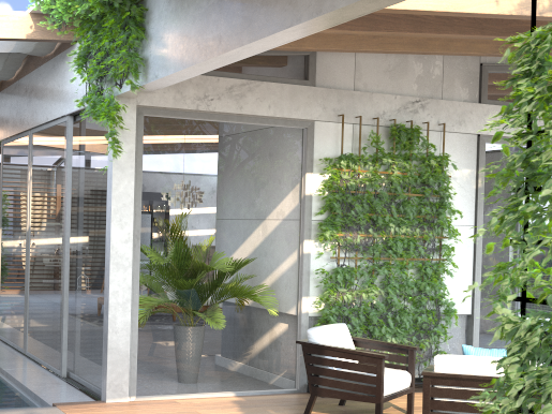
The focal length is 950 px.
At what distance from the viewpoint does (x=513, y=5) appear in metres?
7.53

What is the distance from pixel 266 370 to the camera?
9084mm

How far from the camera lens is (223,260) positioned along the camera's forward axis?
350 inches

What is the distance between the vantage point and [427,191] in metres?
9.62

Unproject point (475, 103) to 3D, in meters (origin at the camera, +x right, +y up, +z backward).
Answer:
(2.09, 1.08, -10.16)

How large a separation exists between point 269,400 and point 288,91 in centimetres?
293

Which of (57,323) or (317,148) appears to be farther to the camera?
(57,323)

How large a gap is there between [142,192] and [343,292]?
7.22ft

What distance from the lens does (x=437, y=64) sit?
9990mm

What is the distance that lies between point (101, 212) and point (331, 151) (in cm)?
233

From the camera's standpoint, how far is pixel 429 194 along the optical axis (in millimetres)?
9705

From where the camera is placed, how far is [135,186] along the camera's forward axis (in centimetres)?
847

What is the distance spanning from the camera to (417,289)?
31.4ft

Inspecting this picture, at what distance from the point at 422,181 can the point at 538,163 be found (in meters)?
6.12

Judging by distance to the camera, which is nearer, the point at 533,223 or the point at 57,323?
the point at 533,223

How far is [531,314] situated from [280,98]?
566cm

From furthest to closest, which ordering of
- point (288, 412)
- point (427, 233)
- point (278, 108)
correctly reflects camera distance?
point (427, 233), point (278, 108), point (288, 412)

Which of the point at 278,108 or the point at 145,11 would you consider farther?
the point at 278,108

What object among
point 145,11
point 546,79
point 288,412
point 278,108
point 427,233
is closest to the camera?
point 546,79

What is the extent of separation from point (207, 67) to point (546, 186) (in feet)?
12.2

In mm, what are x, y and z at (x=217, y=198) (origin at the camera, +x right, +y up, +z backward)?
(-553, 74, -8874)

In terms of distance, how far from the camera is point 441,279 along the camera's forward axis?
982cm

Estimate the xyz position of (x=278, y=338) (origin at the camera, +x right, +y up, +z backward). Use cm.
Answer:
(2, -127, -915)
